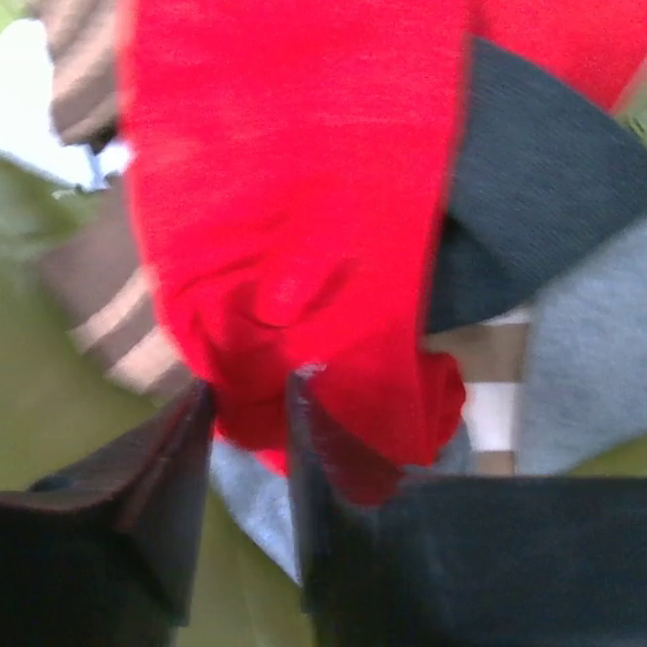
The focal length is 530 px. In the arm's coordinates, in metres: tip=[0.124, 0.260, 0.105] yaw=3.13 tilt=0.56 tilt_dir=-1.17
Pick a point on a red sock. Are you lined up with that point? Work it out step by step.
Red sock: at (283, 202)
Spot straight below the gripper: (247, 386)
Offset right in the picture ≈ 0.012 m
Offset up in the picture ≈ 0.052 m
Picture right, in the arm's axes = (cos(yaw), sin(yaw)) = (cos(3.13), sin(3.13)) = (-1.000, 0.012)
Picture up, in the arm's axes = (-sin(yaw), cos(yaw)) = (-0.012, -1.000)
Move = offset right * picture right + offset up * picture up = 0.012 * (-1.000, 0.012) + 0.052 * (-0.012, -1.000) = (-0.013, -0.052) m
Goal = tip + move = (0.124, 0.260) + (-0.013, -0.052) = (0.111, 0.208) m
Length of the move = sqrt((-0.013)^2 + (-0.052)^2) = 0.054 m
Lined up (within 0.02 m)? 0.054 >= 0.02, so no
